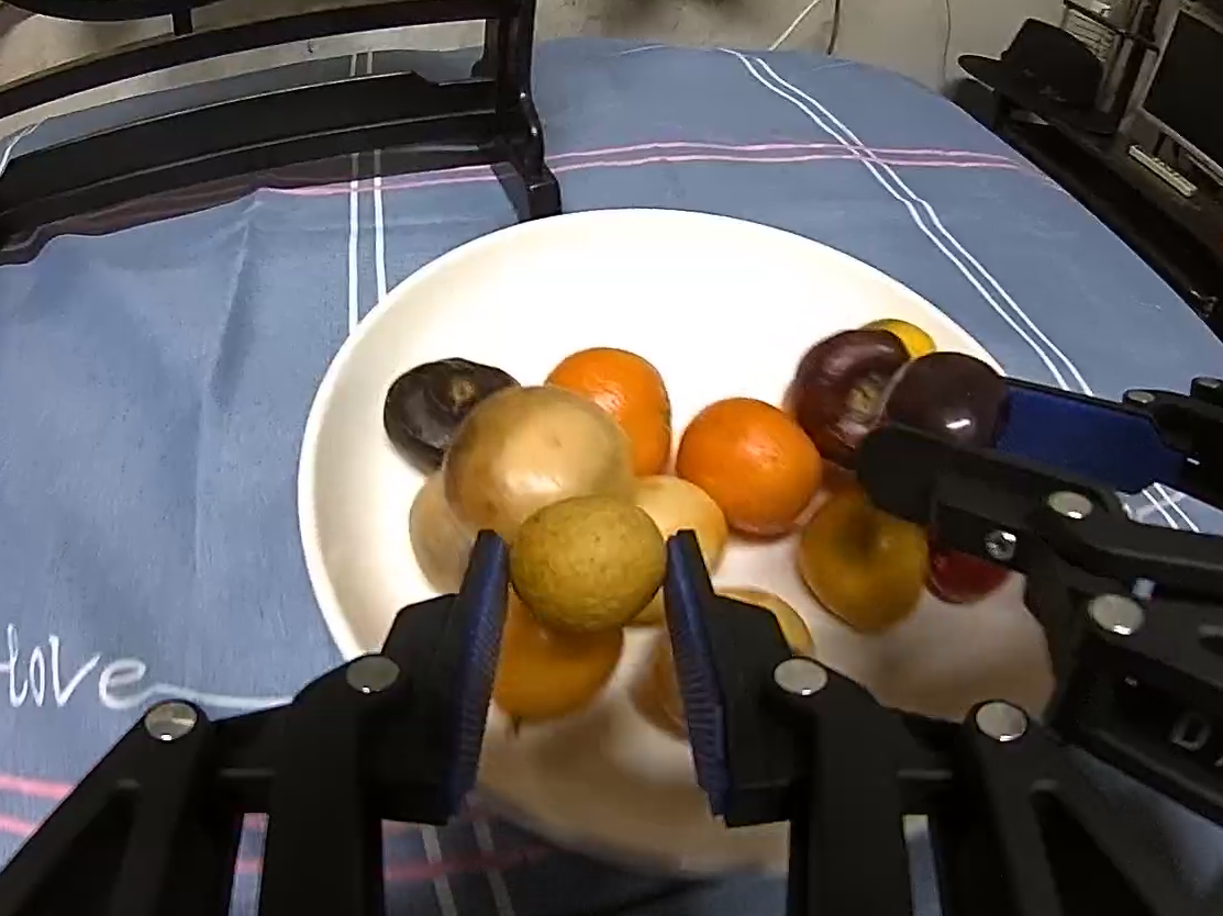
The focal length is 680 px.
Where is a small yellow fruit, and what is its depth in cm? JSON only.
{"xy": [585, 563], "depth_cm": 11.0}
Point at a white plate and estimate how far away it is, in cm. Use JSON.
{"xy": [720, 301], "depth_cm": 27.9}
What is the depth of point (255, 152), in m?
0.31
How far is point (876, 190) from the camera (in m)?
0.37
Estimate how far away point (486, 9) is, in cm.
31.0
